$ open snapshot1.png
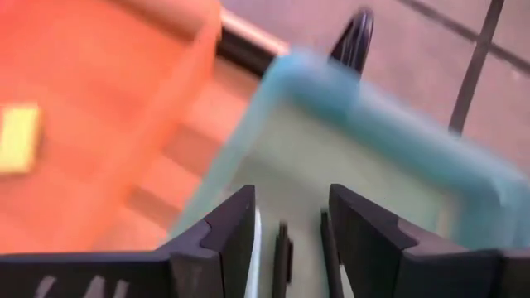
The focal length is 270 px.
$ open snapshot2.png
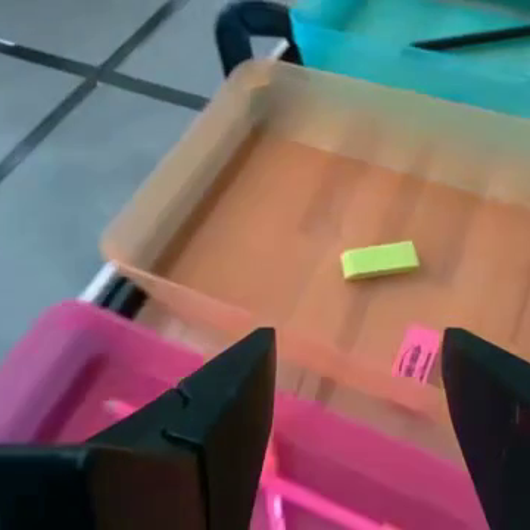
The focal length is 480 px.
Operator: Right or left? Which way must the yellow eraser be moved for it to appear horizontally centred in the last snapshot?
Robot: Left
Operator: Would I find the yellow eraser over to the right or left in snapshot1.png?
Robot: Left
